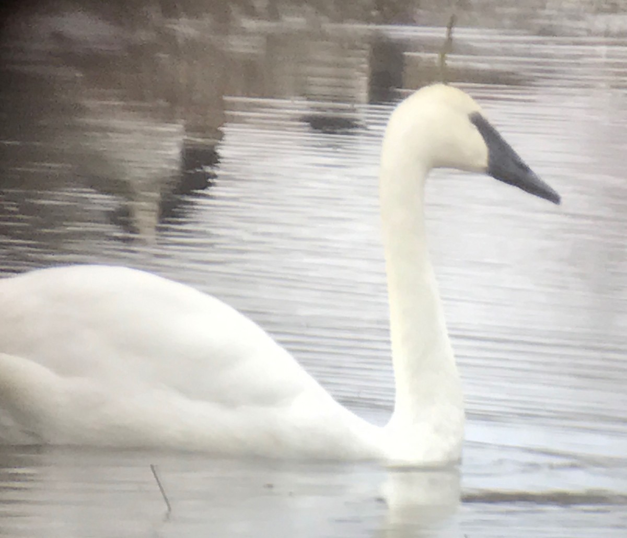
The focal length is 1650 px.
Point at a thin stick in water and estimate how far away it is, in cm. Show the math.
Pixel: (160, 487)
Edge pixels: (151, 463), (170, 511)
Apparent span = sqrt((170 - 151)^2 + (511 - 463)^2) = 52 px
True span ≈ 5.7 cm
Depth = focal length * true span / apparent span = 1650 * 5.7 / 52 = 180.9 cm
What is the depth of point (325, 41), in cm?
224.0
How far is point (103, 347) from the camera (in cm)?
183.3
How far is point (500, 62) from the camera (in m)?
2.237
